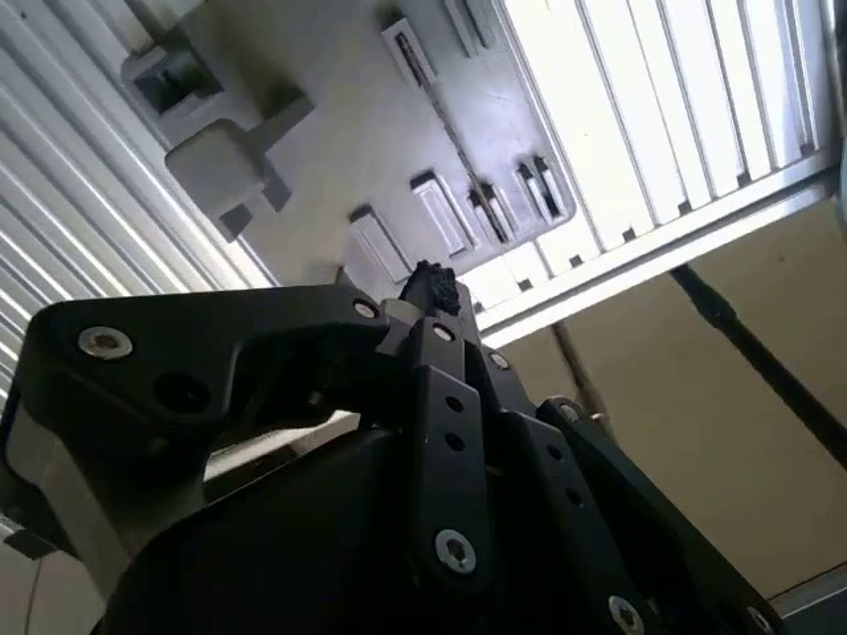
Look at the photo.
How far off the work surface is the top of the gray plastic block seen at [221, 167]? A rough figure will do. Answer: 0.14m
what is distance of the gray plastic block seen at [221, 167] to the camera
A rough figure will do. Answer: 0.20m
